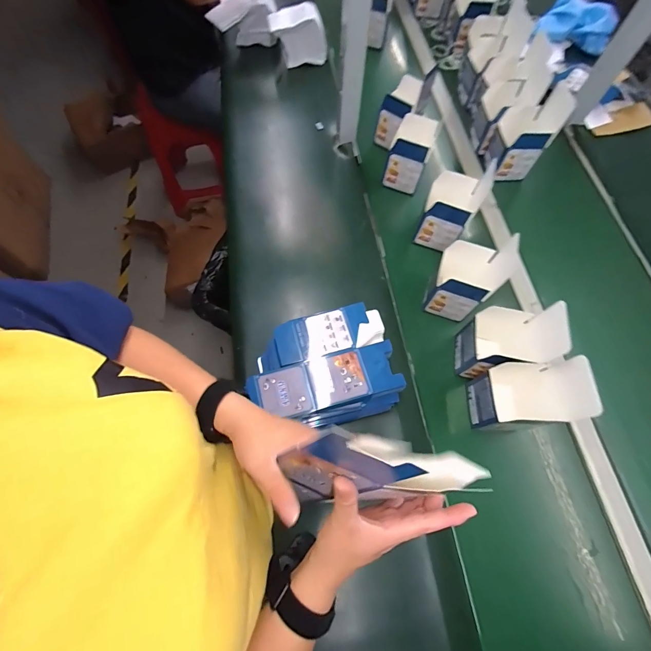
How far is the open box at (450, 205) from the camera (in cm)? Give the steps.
Edges: (494, 159), (435, 250)
Physical span: about 21.6 cm
Apparent span = sqrt((494 - 435)^2 + (250 - 159)^2) = 108 px
Focal length: about 340 px
Distance from the camera = focal length * physical span / apparent span = 340 * 21.6 / 108 = 68.0 cm
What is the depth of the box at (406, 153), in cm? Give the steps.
Edges: (425, 116), (393, 190)
Physical span: about 17.5 cm
Apparent span = sqrt((425 - 393)^2 + (190 - 116)^2) = 81 px
Distance from the camera = focal length * physical span / apparent span = 340 * 17.5 / 81 = 73.5 cm
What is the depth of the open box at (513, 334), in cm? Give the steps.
Edges: (454, 348), (569, 324)
Physical span: about 19.2 cm
Apparent span = sqrt((569 - 454)^2 + (348 - 324)^2) = 117 px
Distance from the camera = focal length * physical span / apparent span = 340 * 19.2 / 117 = 55.8 cm
